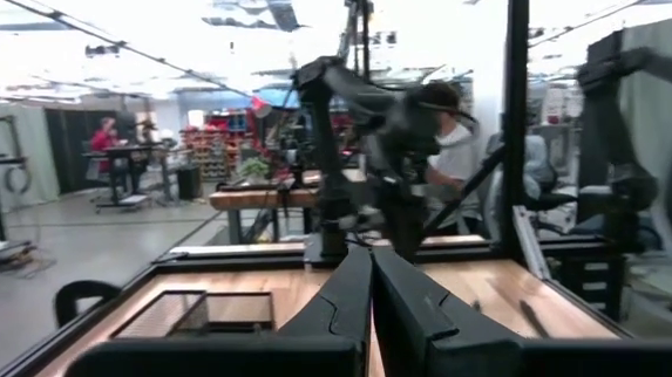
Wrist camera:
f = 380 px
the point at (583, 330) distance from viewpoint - 49.7 centimetres
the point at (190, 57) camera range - 518.4 centimetres
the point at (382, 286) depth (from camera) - 8.5 centimetres
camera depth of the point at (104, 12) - 464.2 centimetres
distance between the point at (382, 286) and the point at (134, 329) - 36.7 centimetres
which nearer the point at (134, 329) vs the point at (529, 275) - The point at (134, 329)
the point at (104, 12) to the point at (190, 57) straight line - 105.4 centimetres
